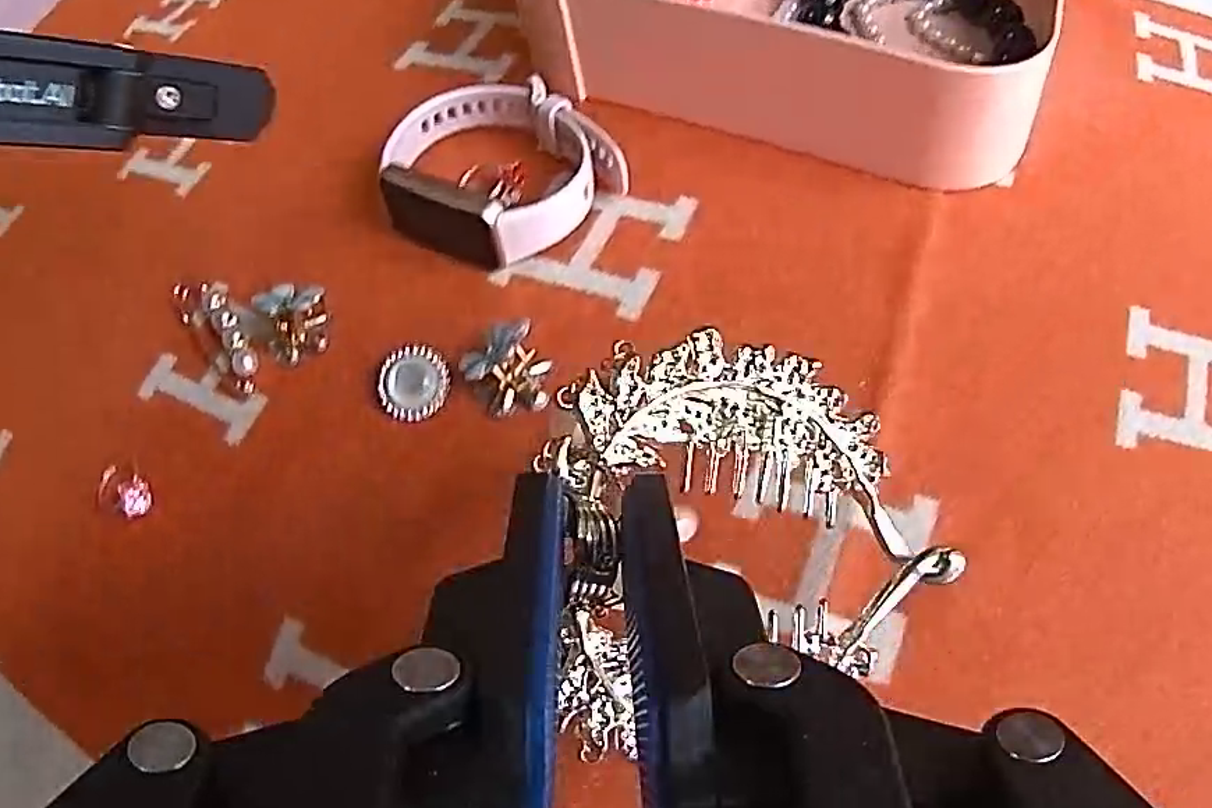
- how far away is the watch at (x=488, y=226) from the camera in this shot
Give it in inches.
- 8.9 in.
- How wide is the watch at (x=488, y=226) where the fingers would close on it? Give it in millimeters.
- 62 mm.
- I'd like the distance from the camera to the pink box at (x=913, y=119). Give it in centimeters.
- 21.7 cm.
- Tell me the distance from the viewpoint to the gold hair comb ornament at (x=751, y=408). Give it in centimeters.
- 13.8 cm.
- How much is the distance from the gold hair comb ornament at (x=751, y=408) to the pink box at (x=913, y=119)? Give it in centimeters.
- 12.1 cm.
